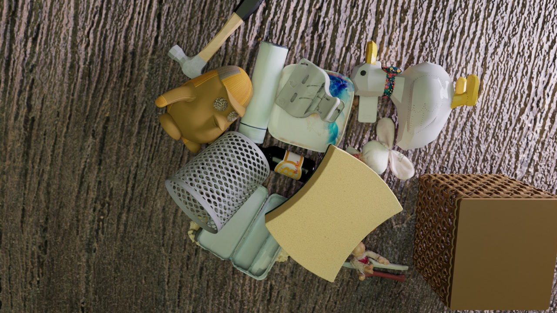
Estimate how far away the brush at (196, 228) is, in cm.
99.6
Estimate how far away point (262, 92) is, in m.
0.894
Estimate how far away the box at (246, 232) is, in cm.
94.3
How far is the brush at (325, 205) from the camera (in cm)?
86.5
